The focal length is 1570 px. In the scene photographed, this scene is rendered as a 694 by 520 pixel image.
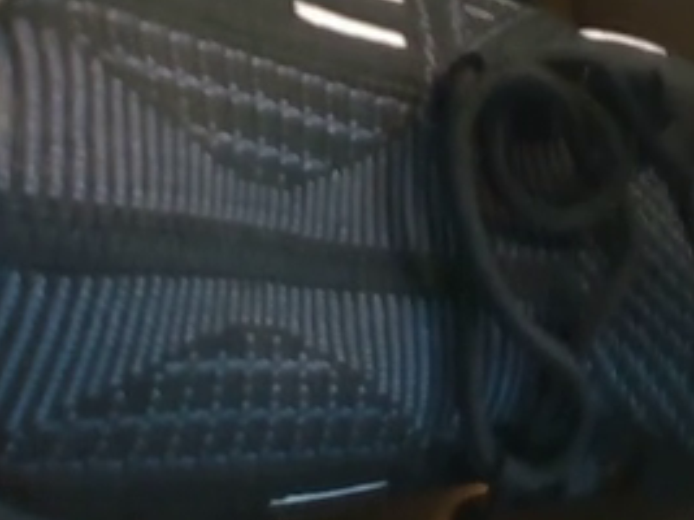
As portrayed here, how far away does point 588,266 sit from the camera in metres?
0.251

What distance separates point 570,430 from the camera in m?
0.245

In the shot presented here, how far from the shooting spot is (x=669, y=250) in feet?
0.852

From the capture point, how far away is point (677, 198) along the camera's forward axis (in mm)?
267

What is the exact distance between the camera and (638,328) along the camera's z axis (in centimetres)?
25.3

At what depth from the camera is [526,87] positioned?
0.247 metres

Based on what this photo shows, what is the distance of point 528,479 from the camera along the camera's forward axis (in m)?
0.241

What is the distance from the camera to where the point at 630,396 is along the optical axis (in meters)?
0.252

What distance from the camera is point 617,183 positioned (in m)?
0.256
